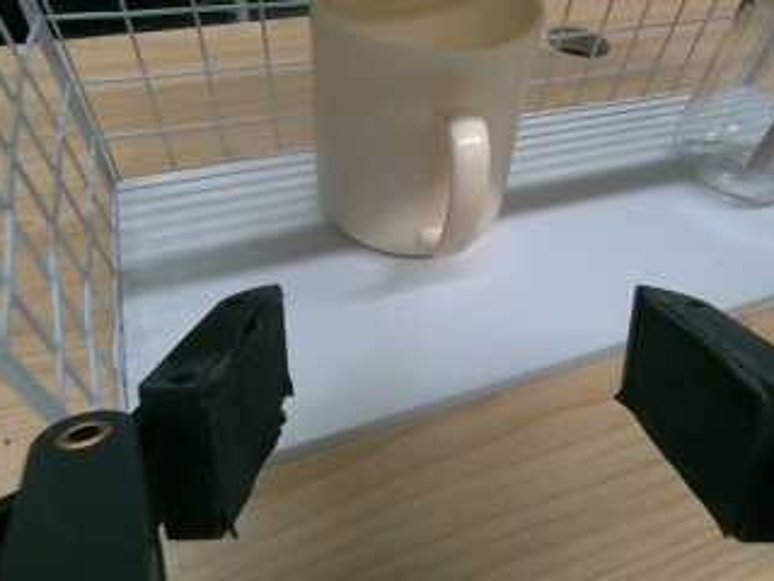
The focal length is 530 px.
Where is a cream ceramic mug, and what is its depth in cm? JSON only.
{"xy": [424, 61], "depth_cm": 15.8}
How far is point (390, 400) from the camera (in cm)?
18.4
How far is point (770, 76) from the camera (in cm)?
22.1
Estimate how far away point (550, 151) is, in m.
0.281
